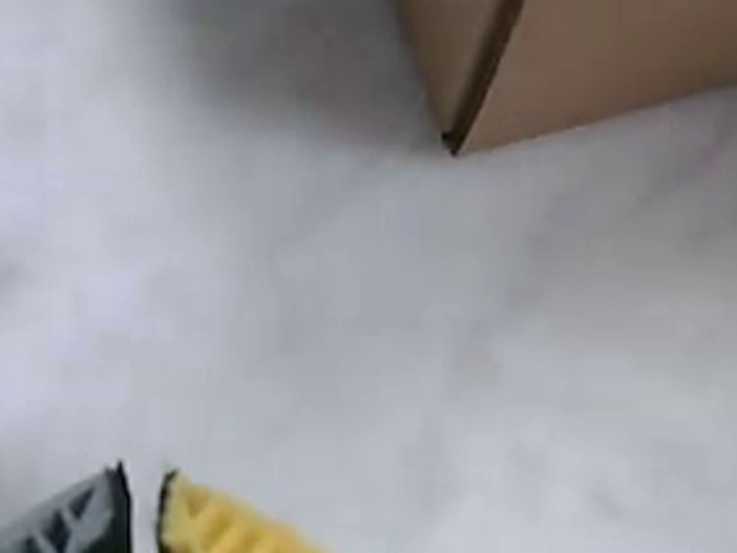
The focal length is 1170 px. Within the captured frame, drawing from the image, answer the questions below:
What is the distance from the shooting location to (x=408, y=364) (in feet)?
0.565

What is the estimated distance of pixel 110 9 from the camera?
18.3cm

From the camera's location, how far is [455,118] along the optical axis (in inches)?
6.94

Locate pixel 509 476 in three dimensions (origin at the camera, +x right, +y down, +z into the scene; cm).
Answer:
(2.0, 2.8, 16.9)

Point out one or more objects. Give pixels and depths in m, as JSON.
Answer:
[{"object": "cardboard box", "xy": [733, 3], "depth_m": 0.162}]

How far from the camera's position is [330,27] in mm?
185

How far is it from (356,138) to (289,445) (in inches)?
1.90

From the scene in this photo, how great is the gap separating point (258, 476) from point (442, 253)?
43 mm

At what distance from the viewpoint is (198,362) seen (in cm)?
17.0

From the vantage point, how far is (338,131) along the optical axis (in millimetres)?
181

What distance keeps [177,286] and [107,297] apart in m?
0.011

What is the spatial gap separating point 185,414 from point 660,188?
7.8 cm

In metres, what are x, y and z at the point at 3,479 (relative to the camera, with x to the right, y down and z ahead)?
(-0.052, 0.029, 0.164)

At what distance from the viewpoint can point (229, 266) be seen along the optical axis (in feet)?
0.571

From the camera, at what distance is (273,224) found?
0.177 metres
